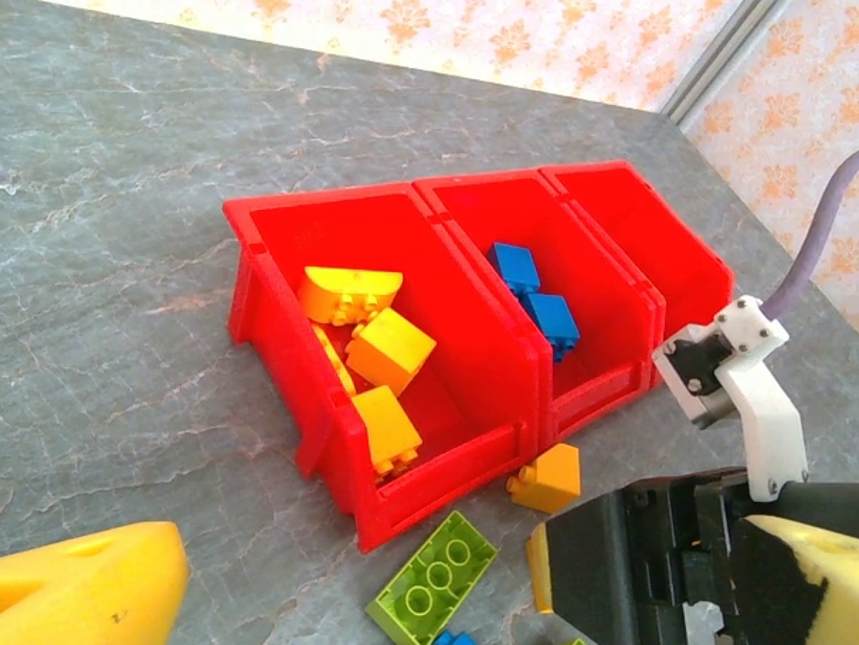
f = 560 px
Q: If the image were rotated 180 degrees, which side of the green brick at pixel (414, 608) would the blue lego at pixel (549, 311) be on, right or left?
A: left
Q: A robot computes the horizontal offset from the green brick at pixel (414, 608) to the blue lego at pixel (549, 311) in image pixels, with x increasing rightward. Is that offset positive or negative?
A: positive
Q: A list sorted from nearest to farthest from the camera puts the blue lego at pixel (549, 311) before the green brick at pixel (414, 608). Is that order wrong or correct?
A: wrong
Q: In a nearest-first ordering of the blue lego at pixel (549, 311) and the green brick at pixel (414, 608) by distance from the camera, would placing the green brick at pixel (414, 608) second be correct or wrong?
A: wrong
